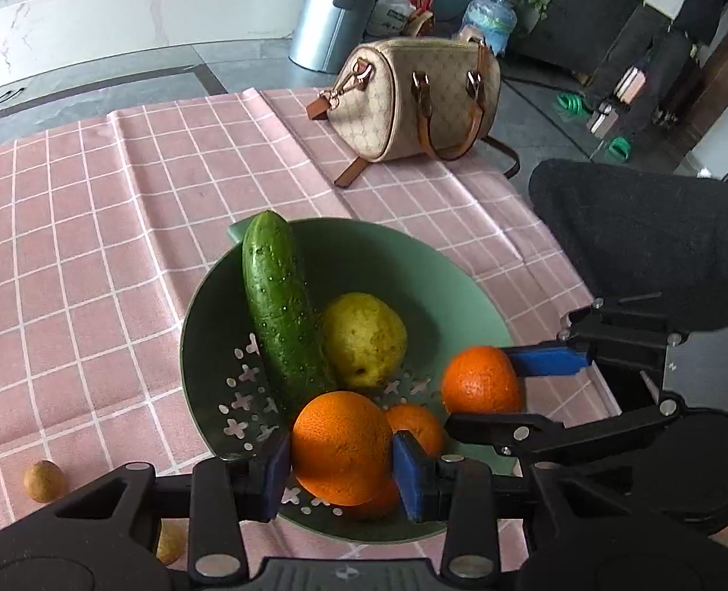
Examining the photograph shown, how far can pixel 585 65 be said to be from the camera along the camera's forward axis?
2654 mm

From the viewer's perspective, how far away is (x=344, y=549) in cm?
22.6

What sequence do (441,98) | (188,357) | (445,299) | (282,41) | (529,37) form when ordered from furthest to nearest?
(529,37)
(282,41)
(441,98)
(445,299)
(188,357)

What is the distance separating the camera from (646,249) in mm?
395

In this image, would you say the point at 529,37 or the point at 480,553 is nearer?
the point at 480,553

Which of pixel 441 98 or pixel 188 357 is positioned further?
pixel 441 98

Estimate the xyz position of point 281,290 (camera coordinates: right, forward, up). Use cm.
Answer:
(-4.2, 21.8, 0.3)

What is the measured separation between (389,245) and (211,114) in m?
0.291

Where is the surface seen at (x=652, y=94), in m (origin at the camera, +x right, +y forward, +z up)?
(1.581, 1.790, 1.145)

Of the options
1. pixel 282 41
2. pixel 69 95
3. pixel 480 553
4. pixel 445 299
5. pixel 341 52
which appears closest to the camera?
pixel 480 553

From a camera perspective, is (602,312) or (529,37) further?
(529,37)

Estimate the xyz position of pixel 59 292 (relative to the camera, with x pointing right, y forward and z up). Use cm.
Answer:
(-22.1, 25.9, 0.7)

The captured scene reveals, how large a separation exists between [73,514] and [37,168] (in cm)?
39.9

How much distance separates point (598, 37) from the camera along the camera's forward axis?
2.381 meters

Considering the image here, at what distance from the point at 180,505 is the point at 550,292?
0.423m

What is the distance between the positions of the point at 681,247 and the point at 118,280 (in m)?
0.521

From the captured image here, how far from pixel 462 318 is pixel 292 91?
0.386 m

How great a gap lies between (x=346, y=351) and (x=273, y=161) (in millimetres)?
247

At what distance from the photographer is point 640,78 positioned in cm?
286.2

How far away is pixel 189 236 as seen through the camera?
0.325 meters

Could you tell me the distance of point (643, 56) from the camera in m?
1.731

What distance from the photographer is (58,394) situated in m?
0.218

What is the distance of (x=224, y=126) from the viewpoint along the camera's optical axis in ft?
1.388
